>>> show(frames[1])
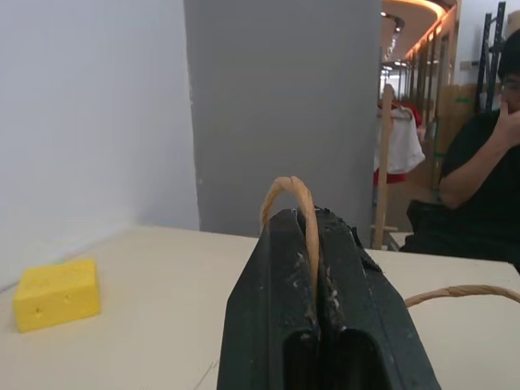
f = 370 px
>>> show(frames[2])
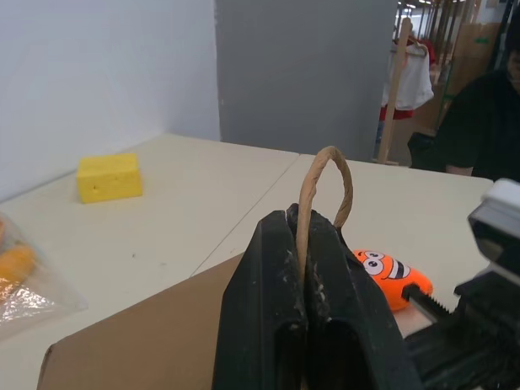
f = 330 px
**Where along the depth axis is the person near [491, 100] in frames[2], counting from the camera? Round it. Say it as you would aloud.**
Eighty-eight centimetres

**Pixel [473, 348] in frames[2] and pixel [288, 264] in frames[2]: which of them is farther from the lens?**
Pixel [473, 348] in frames[2]

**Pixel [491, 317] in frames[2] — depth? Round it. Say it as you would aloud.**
Fifteen centimetres

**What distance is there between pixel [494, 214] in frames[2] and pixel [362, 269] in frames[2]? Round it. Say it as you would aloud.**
Twelve centimetres

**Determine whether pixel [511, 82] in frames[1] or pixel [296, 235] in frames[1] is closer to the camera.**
Pixel [296, 235] in frames[1]

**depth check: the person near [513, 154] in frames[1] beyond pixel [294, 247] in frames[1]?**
Yes

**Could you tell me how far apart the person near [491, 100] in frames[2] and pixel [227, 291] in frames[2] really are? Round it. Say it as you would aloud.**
One hundred seven centimetres

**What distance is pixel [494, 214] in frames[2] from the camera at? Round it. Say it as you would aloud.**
Fifteen centimetres

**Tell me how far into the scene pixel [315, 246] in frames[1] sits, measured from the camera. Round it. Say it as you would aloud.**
Seven centimetres

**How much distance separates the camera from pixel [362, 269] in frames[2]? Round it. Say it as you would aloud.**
Seven centimetres

